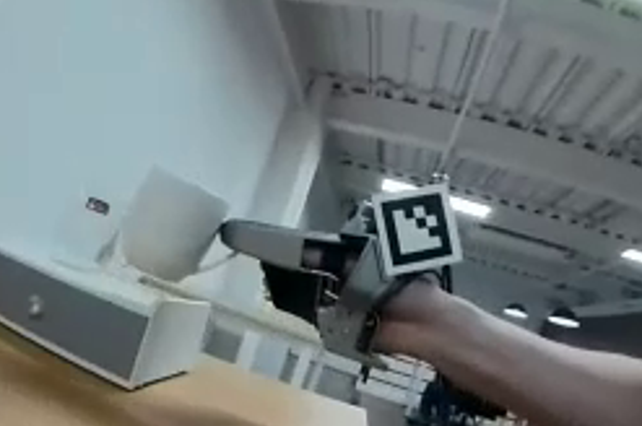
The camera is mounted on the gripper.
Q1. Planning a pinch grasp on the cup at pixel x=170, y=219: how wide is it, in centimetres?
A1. 7.5 centimetres

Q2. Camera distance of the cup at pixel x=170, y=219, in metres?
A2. 0.307 metres

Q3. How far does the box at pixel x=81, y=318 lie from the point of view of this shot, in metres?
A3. 0.327 metres

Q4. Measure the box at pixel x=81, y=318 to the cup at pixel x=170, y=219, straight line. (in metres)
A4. 0.127 metres

